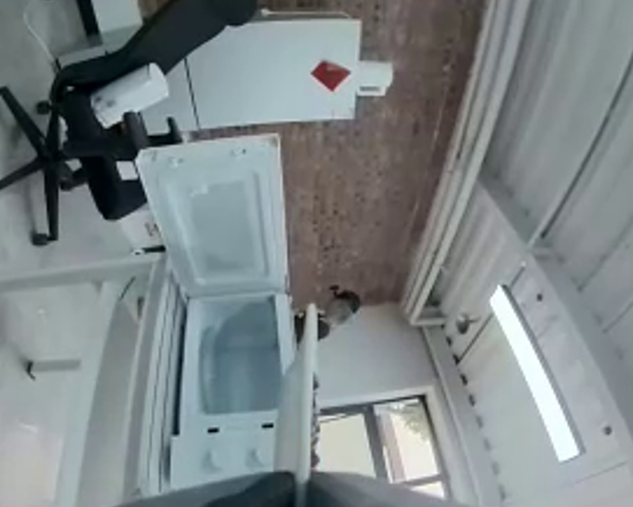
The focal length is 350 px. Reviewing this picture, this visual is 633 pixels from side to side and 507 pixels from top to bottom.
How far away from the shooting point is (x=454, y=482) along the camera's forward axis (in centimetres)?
263.5

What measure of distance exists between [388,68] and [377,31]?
1.595 ft

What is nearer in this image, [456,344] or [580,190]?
[580,190]

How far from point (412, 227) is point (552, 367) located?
5.435 ft

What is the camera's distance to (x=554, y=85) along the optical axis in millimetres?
1901

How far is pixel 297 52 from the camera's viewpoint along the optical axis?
1531mm

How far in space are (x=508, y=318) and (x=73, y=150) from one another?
7.617 feet

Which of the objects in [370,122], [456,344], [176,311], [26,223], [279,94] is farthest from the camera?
[456,344]

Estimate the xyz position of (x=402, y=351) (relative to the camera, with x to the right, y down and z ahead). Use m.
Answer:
(0.905, 1.004, 3.493)

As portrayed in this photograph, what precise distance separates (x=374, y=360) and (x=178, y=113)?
2834 mm

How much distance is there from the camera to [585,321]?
5.452 feet

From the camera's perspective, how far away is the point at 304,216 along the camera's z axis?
2.88 m

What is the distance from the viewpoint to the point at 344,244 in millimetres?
3162

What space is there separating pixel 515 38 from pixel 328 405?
317.4 centimetres

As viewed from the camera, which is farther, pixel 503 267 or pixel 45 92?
pixel 503 267

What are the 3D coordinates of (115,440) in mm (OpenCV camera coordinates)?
(-455, 415, 651)

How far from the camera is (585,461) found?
165.9 cm

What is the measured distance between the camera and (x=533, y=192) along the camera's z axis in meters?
2.23

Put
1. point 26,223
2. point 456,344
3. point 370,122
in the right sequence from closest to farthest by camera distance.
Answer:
point 26,223 < point 370,122 < point 456,344

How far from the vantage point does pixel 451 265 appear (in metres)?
3.38

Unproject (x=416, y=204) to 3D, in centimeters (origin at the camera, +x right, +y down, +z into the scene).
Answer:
(86.5, -43.2, 300.5)

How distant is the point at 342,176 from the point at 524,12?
5.290 ft
